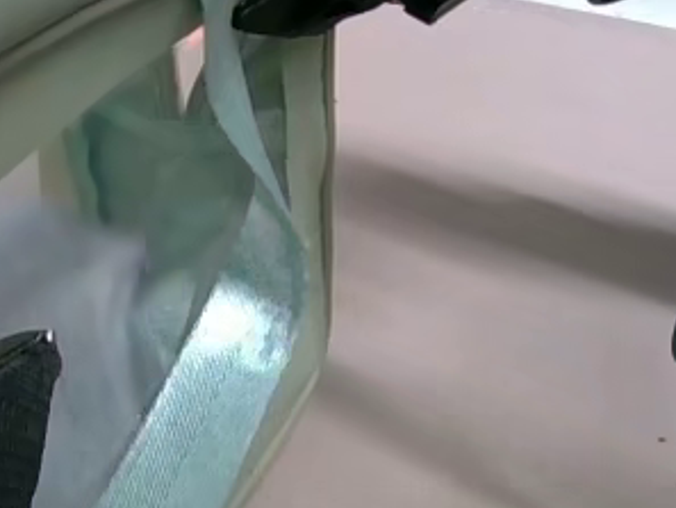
Q1. What distance separates pixel column 269, row 37 from the camera? (Unit: mm) Roughly is fine.
A1. 210 millimeters.

Q2. What distance separates pixel column 399, row 459 from the camera? (Unit: mm) Roughly is fine.
A2. 268 millimeters.

Q3. If you measured straight from pixel column 301, row 500 to pixel column 638, row 199 with a ruler, what would you get? (Unit: mm) Roughly is fine.
A3. 235 millimeters.

Q4. Estimate the camera's range to pixel column 497, row 488. (Unit: mm) Roughly is fine.
A4. 261 millimeters.

Q5. Tell me if pixel column 638, row 199 is farther away than pixel column 256, row 315.
A5. Yes.

Q6. is pixel column 89, row 94 behind pixel column 301, row 500 depth-wise
A6. No.

Q7. Distance from pixel column 89, row 94 to pixel column 269, row 37? (Unit: mm) Roughly is fine.
A7. 68 millimeters.

